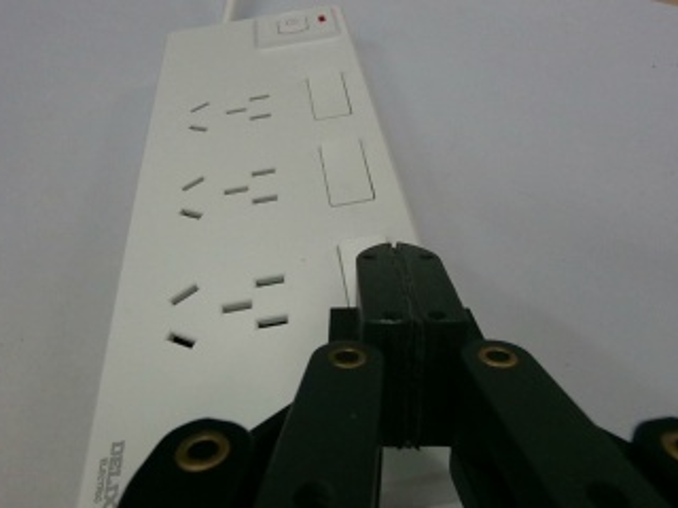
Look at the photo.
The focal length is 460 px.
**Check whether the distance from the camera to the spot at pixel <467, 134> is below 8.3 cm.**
no

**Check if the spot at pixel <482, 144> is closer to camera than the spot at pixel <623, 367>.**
no

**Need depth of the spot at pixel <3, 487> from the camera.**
Roughly 12.1 cm from the viewpoint.

